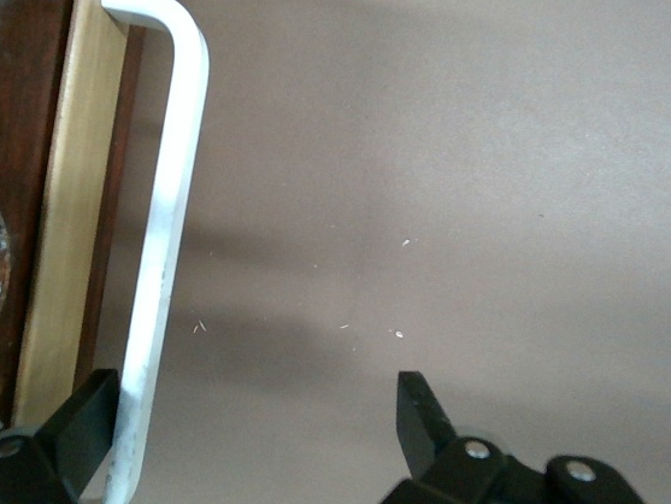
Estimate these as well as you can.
What distance separates the white handle @ (139, 6) from the camera in cm?
About 13.7 cm.
Where does the white handle @ (139, 6) sit laterally compared with the fingertips in cm?
3.4 cm left to line up with the white handle @ (139, 6).
